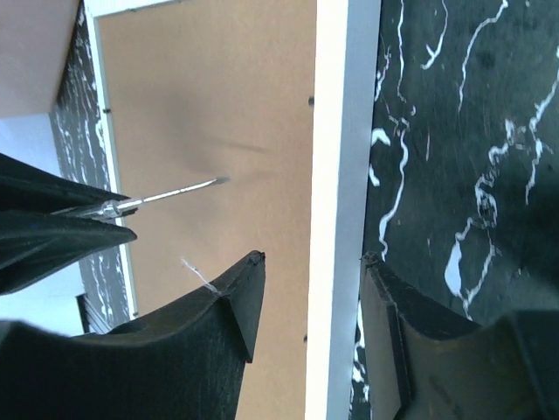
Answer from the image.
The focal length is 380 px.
[INFO] required lateral move for the white frame bar at (338, 45): Right.
[INFO] the white frame bar at (338, 45) depth (from camera): 0.17 m.
